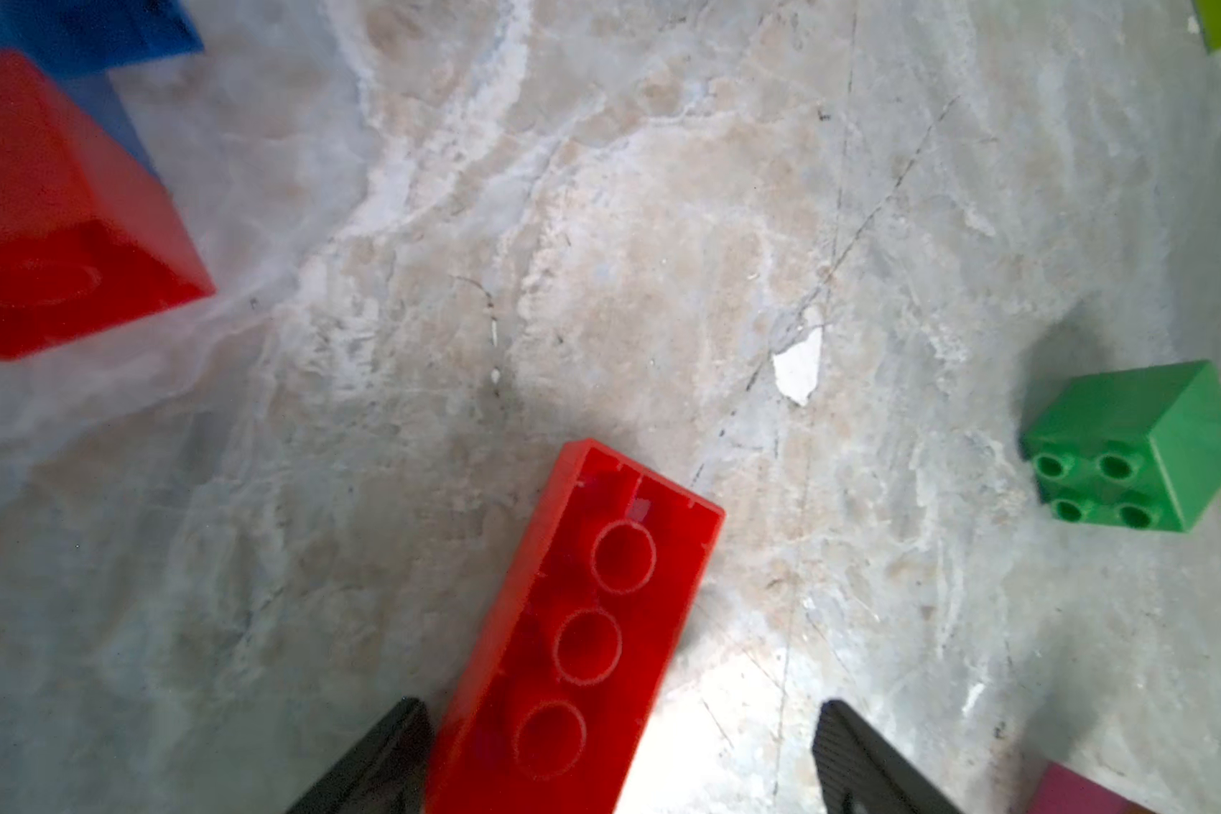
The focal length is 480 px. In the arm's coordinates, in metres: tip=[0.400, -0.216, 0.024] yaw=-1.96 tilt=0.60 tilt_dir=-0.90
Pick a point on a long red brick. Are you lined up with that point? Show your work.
Long red brick: pixel (582, 641)
Spot straight below the gripper: (623, 713)
Error right in the picture: about -0.010 m
Error up in the picture: about 0.016 m
Picture right, in the arm's axes = (cos(yaw), sin(yaw)) = (cos(-1.96), sin(-1.96)) = (-0.379, -0.925)
Picture up, in the arm's axes = (-sin(yaw), cos(yaw)) = (0.925, -0.379)
Move = error right * picture right + error up * picture up = -0.010 * (-0.379, -0.925) + 0.016 * (0.925, -0.379) = (0.019, 0.003) m
New position = tip + move = (0.400, -0.216) + (0.019, 0.003) = (0.419, -0.213) m
Distance to move = sqrt(0.019^2 + 0.003^2) = 0.019 m
Lined up (within 0.02 m)? 0.019 < 0.02, so yes
